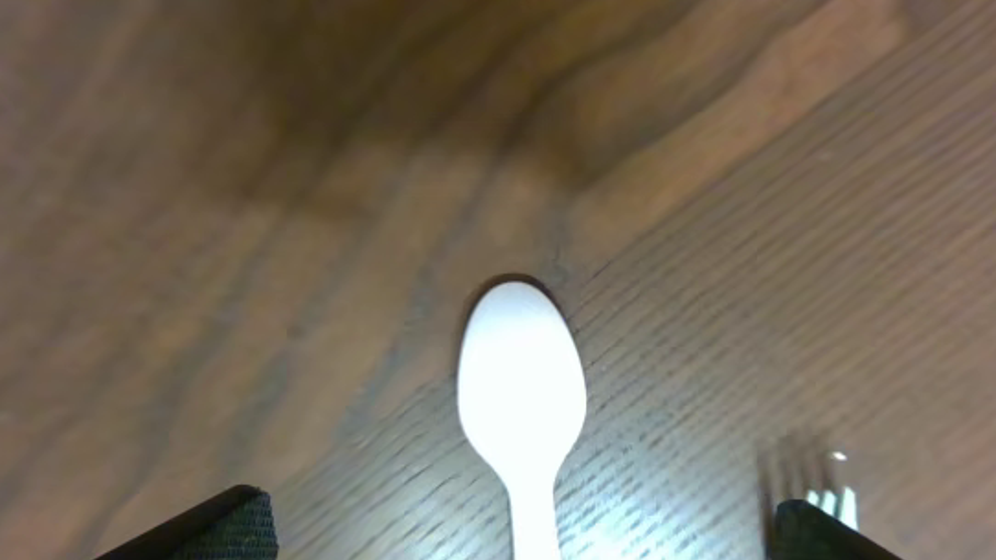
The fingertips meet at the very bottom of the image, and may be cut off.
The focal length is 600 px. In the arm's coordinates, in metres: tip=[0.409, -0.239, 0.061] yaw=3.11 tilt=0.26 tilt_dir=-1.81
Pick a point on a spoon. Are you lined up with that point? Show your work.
Spoon: at (519, 371)
Spot straight below the gripper: (503, 410)
Gap right in the picture ≈ 0.005 m
Gap up in the picture ≈ 0.011 m
Picture right, in the arm's axes = (cos(yaw), sin(yaw)) = (cos(3.11), sin(3.11)) = (-1.000, 0.032)
Picture up, in the arm's axes = (-sin(yaw), cos(yaw)) = (-0.032, -1.000)
Move = gap right * picture right + gap up * picture up = 0.005 * (-1.000, 0.032) + 0.011 * (-0.032, -1.000) = (-0.005, -0.011) m
Target = tip + move = (0.409, -0.239) + (-0.005, -0.011) = (0.404, -0.250) m
Length of the move = sqrt((-0.005)^2 + (-0.011)^2) = 0.012 m
Lined up (within 0.02 m)? 0.012 < 0.02, so yes
